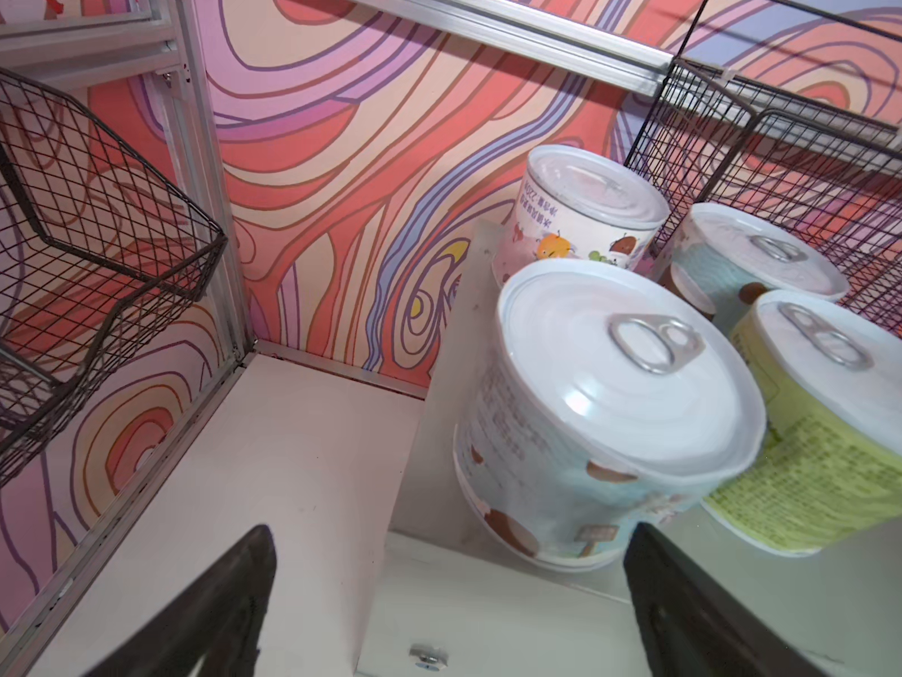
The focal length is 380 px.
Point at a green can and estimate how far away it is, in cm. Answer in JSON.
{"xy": [874, 440], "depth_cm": 10.7}
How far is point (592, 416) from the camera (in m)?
0.09
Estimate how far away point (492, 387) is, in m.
0.11
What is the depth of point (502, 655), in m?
0.20
